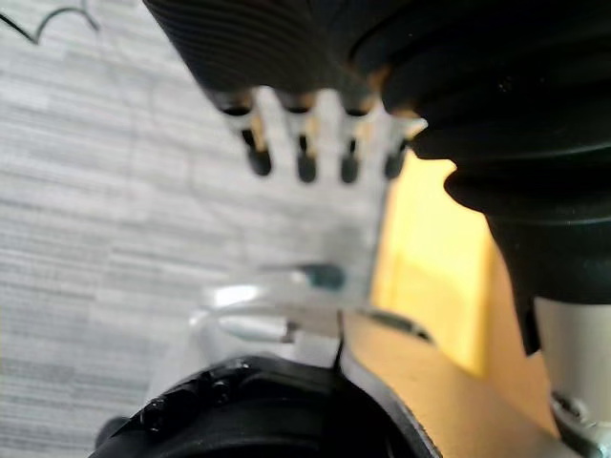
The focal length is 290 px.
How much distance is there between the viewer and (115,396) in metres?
0.493

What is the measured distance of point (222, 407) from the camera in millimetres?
78

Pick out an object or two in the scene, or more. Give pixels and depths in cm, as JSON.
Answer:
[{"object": "grey floor", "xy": [86, 209], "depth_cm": 50.7}]

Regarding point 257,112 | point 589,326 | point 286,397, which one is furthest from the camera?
point 257,112

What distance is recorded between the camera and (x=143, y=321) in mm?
510

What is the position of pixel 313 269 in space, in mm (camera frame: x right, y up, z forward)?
(-1, -60, 570)

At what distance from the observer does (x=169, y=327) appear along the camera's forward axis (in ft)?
1.696

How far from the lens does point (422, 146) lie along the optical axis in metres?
0.070

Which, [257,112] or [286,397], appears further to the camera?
[257,112]

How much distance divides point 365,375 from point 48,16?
0.811 m

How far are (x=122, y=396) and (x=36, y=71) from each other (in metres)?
0.600

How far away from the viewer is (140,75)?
54.3cm

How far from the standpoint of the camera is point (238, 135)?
137mm

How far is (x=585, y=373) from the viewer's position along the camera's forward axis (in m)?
0.063

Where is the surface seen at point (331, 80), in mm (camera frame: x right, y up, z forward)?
(5, 50, 90)

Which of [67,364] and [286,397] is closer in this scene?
[286,397]

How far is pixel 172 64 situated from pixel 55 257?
0.411 m

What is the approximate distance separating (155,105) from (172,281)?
1.093ft
